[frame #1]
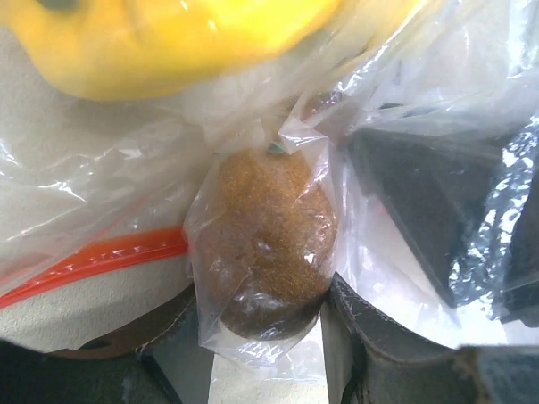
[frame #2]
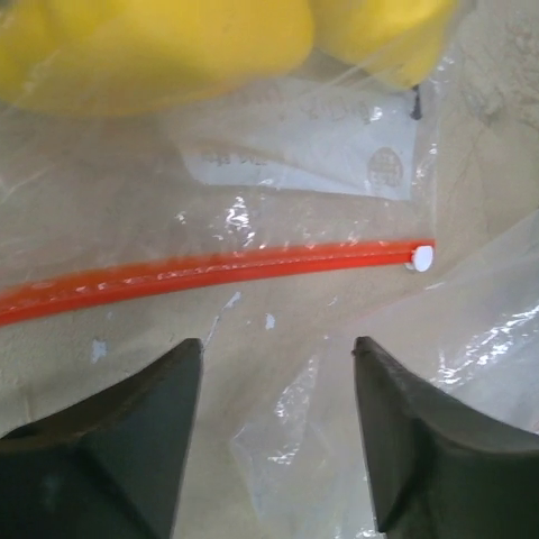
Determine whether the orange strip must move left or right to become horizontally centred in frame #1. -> right
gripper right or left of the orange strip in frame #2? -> right
